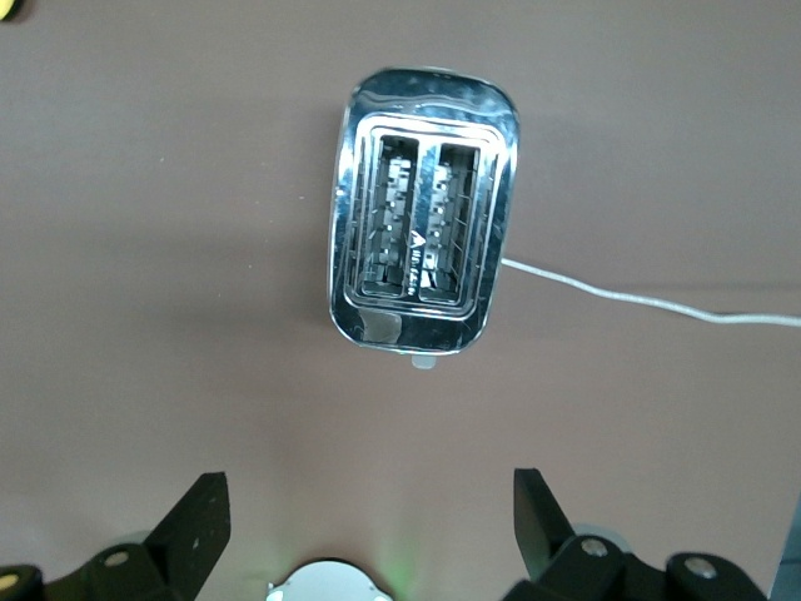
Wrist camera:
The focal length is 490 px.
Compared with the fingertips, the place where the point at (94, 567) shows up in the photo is lower.
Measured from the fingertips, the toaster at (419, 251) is 28.8 centimetres away.
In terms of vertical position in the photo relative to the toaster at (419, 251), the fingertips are further down.
